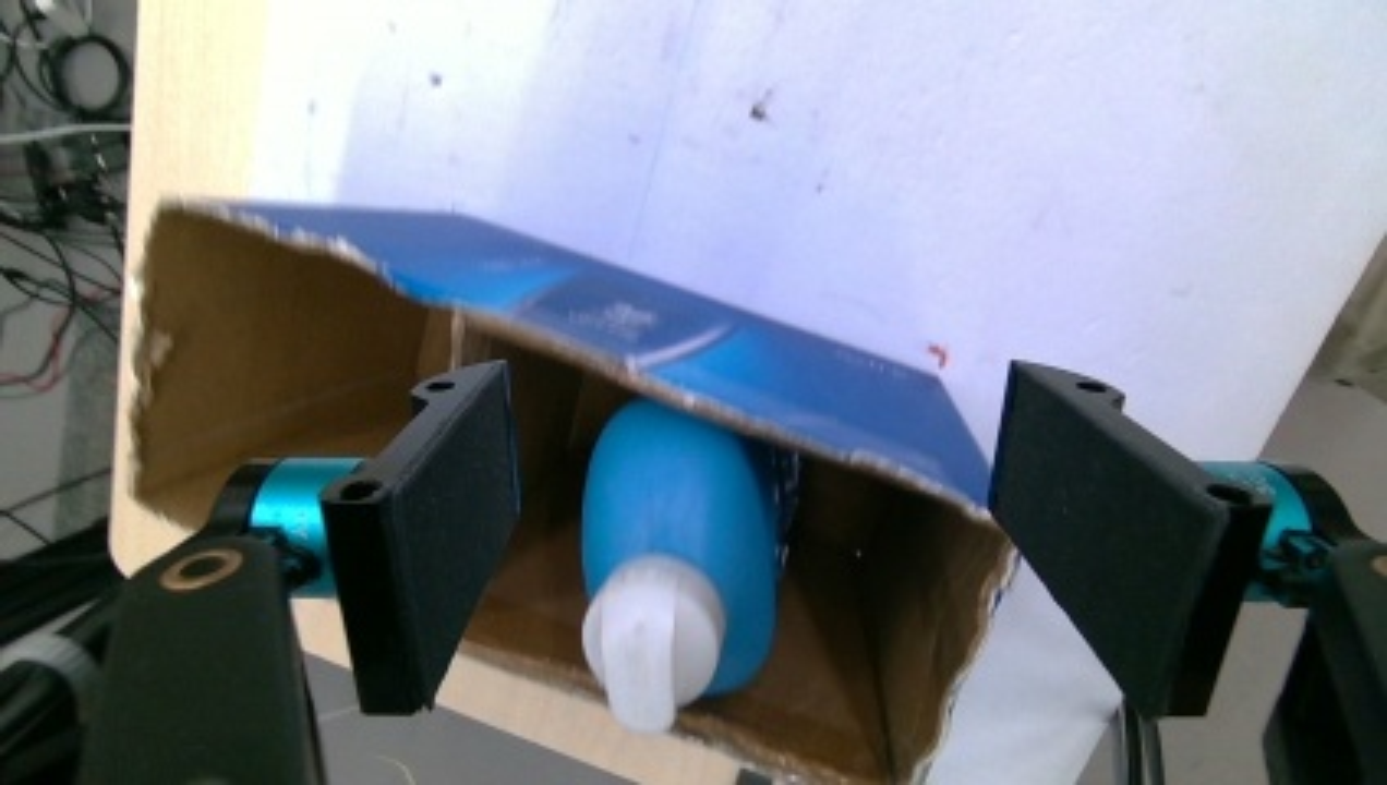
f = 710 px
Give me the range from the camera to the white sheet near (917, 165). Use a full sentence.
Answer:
The white sheet appears at a camera distance of 30.9 cm.
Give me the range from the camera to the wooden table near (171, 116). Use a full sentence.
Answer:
The wooden table appears at a camera distance of 37.9 cm.
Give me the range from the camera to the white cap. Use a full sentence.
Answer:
The white cap appears at a camera distance of 15.9 cm.
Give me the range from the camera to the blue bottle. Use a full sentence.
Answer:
The blue bottle appears at a camera distance of 18.4 cm.
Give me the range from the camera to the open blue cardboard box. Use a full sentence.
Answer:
The open blue cardboard box appears at a camera distance of 20.1 cm.
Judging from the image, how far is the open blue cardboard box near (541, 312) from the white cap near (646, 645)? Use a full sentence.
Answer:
The real-world distance between the open blue cardboard box and the white cap is approximately 9.5 cm.
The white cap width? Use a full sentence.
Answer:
The true width of the white cap is 3.3 cm.
